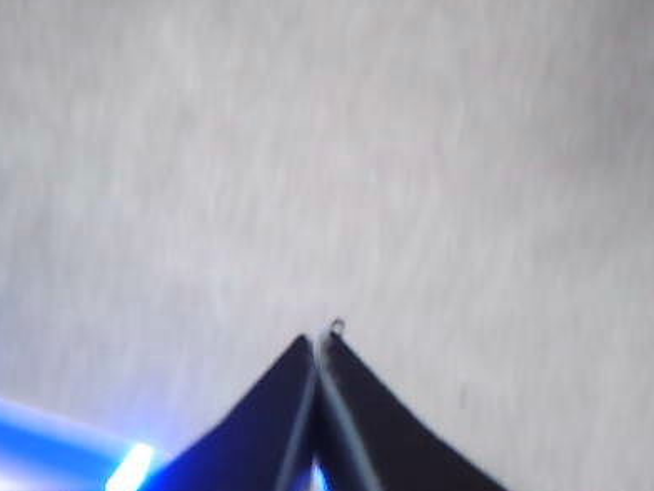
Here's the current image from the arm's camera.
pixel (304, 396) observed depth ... 0.107 m.
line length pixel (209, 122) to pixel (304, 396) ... 0.228 m.
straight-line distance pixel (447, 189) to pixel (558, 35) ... 0.077 m.
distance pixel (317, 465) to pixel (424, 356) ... 0.206 m.
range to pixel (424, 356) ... 0.322 m.
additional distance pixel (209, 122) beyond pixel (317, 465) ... 0.197 m.
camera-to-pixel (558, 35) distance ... 0.306 m.
